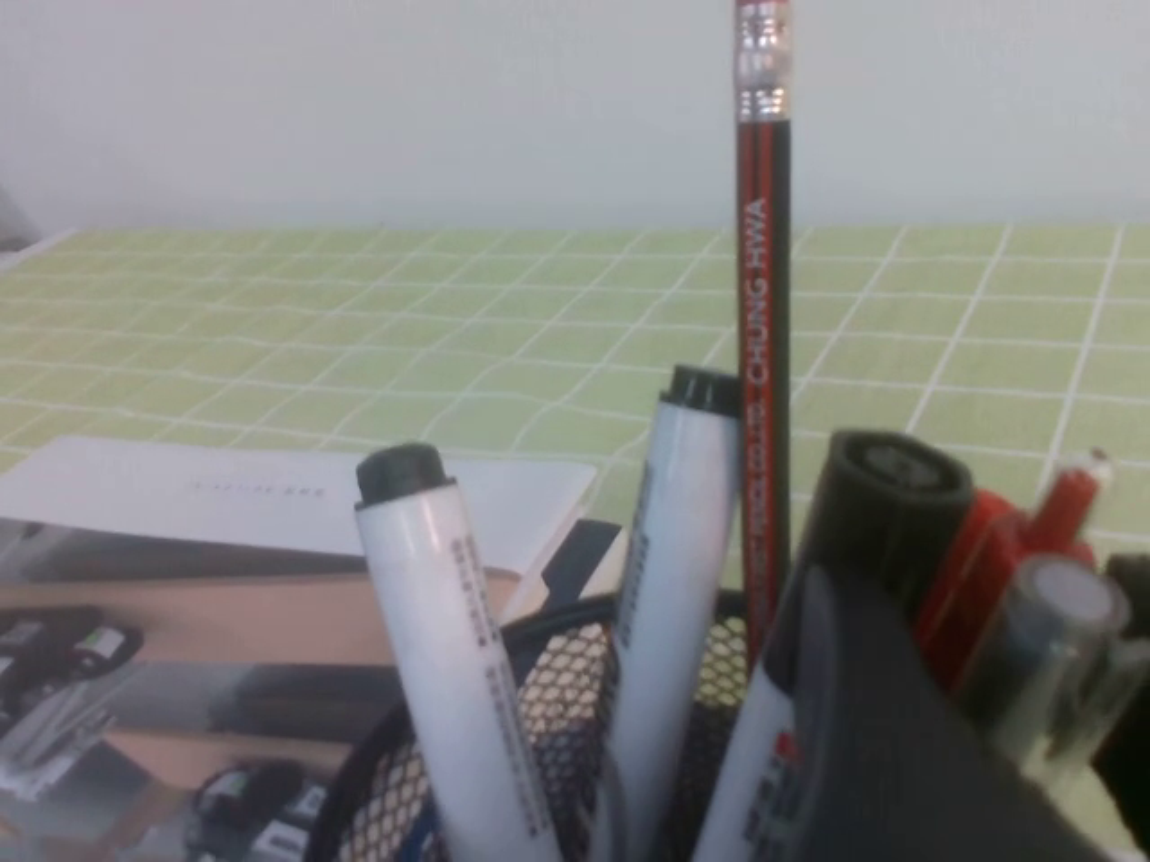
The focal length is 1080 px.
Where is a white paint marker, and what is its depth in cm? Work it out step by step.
Location: (417, 539)
Opposite edges: (402, 674), (502, 647)
Size in pixels = √((502 - 402)² + (674 - 647)²) = 104 px
Real size ≈ 1.6 cm
Distance = focal length × real size / size in pixels = 1080 × 1.6 / 104 = 16.6 cm
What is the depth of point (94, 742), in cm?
23.9
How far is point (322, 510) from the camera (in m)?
0.303
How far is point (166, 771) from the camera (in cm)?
22.8
